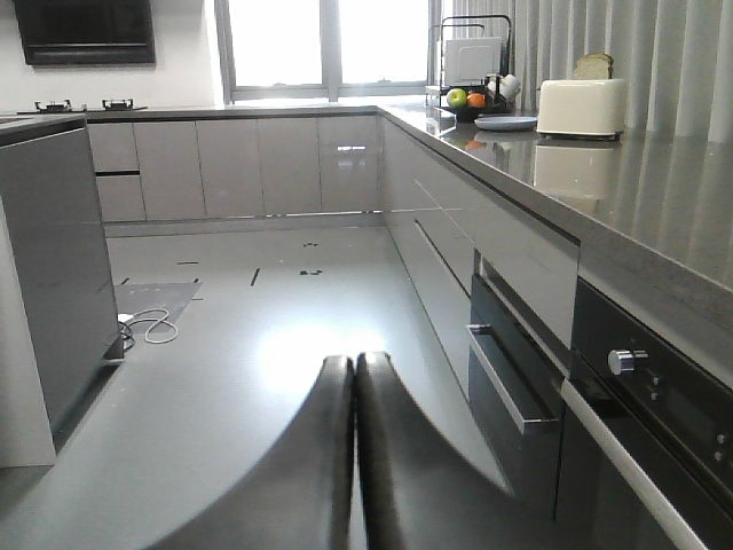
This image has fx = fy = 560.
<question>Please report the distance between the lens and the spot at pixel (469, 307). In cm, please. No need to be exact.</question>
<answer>160 centimetres.</answer>
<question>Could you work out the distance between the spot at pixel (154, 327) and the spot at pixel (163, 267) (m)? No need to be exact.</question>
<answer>0.86 metres.</answer>
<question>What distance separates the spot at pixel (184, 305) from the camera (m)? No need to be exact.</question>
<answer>2.69 metres.</answer>
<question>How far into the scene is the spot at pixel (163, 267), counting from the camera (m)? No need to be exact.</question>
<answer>3.25 metres.</answer>
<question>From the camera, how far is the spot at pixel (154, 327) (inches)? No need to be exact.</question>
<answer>97 inches.</answer>
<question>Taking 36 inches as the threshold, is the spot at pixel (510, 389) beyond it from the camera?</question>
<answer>Yes.</answer>
